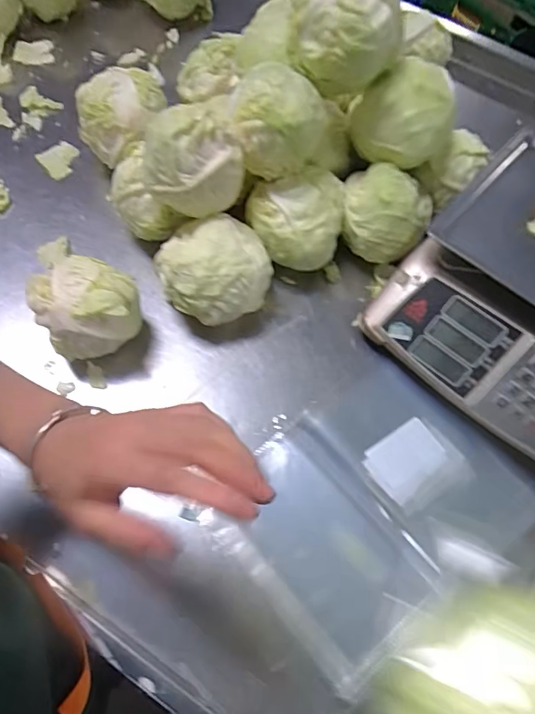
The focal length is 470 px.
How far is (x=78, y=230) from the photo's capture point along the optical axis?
0.70 metres

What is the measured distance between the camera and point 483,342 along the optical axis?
0.59m

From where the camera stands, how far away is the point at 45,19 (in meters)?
0.91

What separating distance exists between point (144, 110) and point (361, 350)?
44.5cm

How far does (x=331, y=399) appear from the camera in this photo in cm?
61.3

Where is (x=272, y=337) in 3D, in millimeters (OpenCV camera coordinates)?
(5, -24, 650)

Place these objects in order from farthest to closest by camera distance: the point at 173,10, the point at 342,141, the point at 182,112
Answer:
the point at 173,10 → the point at 342,141 → the point at 182,112

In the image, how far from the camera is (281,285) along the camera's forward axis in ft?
2.28

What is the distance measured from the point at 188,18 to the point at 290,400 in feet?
2.52

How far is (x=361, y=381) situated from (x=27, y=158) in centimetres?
63.1

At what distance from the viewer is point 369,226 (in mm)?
650

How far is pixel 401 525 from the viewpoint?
541mm

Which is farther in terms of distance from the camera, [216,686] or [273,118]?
[273,118]

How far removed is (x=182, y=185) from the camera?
55.1 centimetres

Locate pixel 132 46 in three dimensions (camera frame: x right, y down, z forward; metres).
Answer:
(-0.252, -0.564, 0.914)

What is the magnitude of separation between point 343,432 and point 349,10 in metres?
0.45

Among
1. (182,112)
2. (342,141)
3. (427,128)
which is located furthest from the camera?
(342,141)

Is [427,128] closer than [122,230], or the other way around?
[427,128]

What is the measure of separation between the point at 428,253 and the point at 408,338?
0.11 meters

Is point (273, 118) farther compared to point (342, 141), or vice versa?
point (342, 141)

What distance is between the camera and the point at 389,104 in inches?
24.19

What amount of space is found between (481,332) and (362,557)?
0.998ft

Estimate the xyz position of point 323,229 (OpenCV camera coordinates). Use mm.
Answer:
(69, -158, 628)
